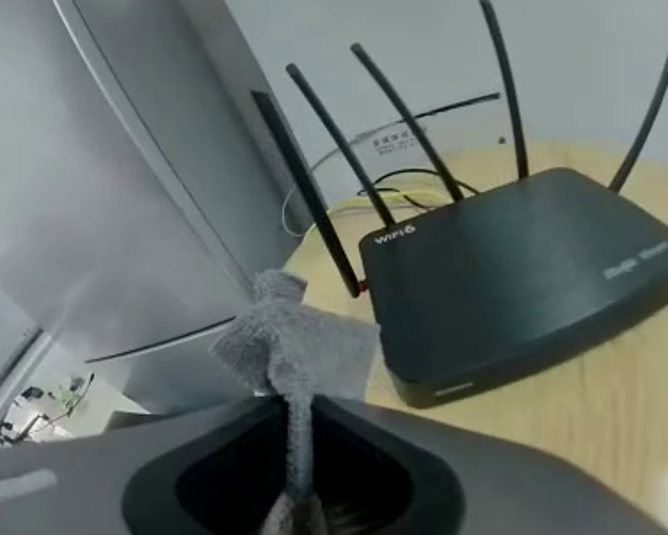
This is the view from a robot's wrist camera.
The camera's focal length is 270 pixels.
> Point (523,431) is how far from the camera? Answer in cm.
roughly 13.4 centimetres
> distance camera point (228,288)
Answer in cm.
roughly 34.6 centimetres
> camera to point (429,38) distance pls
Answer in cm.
roughly 37.5 centimetres
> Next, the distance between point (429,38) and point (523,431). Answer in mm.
roughly 550 millimetres
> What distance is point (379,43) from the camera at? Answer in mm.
roughly 392 millimetres
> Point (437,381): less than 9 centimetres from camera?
no
